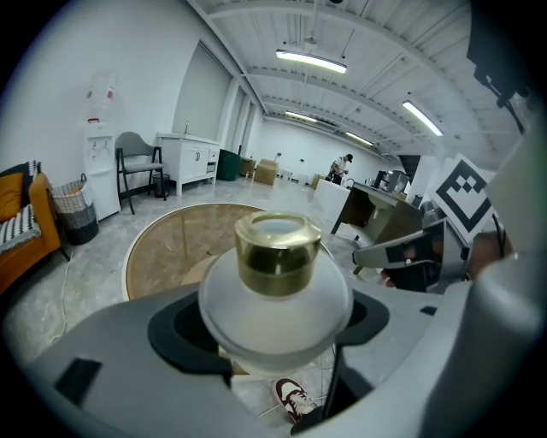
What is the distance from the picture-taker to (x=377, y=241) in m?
0.924

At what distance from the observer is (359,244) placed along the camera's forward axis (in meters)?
1.675

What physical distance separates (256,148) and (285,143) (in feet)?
4.214

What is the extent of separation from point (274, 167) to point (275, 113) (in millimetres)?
3401

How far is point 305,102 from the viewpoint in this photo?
348.0cm

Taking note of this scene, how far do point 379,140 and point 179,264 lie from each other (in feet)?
20.785

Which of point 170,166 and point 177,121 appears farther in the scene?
point 177,121

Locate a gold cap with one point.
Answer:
(278,252)

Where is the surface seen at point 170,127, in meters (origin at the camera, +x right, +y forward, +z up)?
(-1.501, 1.357, 1.326)

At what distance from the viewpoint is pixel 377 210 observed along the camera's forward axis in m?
1.181

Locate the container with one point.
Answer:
(275, 295)

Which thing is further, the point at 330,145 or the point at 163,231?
the point at 330,145

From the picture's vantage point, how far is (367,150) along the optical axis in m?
4.799

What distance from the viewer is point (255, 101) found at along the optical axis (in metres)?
3.695

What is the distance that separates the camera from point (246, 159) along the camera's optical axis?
140.00 inches

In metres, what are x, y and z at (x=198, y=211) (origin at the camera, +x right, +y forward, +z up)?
(-0.320, 0.510, 0.026)

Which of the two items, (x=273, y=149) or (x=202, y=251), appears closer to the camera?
(x=202, y=251)

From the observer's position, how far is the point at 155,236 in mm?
316

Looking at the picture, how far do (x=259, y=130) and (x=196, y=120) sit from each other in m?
3.718
